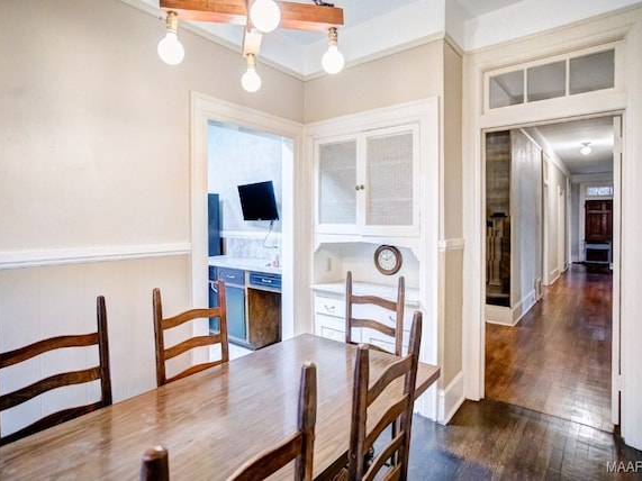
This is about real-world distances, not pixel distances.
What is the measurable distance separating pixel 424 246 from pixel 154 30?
7.04 feet

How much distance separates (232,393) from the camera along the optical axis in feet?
4.63

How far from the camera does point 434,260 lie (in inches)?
101

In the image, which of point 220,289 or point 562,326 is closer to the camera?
point 220,289

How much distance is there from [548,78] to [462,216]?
1078mm

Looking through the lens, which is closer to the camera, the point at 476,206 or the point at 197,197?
the point at 197,197

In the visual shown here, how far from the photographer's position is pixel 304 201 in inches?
127

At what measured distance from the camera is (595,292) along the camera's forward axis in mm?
6891

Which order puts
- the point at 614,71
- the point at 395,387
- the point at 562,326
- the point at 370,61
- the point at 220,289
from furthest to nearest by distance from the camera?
the point at 562,326 → the point at 370,61 → the point at 614,71 → the point at 220,289 → the point at 395,387

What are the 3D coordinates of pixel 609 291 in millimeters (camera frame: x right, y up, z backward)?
(5430, -962, -7026)

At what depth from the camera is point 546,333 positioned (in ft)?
14.7

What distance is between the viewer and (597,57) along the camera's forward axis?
2387 millimetres

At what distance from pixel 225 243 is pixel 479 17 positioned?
12.1 ft

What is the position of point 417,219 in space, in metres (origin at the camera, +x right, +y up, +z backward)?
(0.68, 0.15, -2.63)

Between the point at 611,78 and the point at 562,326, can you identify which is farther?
the point at 562,326

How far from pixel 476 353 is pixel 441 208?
1181 mm

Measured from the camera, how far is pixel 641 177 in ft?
7.19

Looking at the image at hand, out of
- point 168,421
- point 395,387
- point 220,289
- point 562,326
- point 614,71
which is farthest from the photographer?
point 562,326

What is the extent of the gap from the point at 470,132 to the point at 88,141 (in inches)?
97.9

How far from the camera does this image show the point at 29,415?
171 cm

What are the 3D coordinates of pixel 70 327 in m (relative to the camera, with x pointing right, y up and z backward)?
(-1.24, -0.43, -1.83)

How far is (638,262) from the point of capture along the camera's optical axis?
2214 mm

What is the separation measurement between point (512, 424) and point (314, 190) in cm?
225
